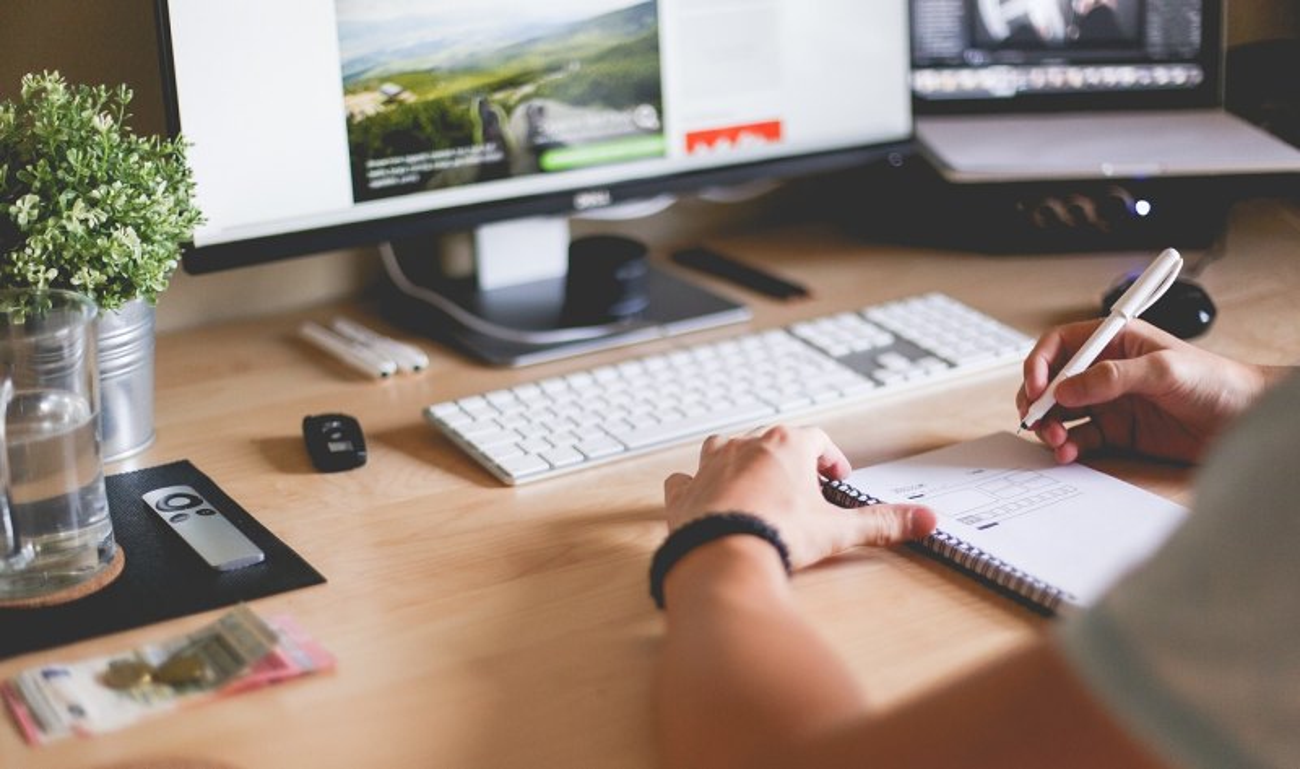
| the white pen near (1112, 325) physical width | 0.01 meters |
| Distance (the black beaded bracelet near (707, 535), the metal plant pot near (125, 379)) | 0.40 meters |
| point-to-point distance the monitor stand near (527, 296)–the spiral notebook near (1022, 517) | 0.47 meters |
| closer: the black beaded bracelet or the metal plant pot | the black beaded bracelet |
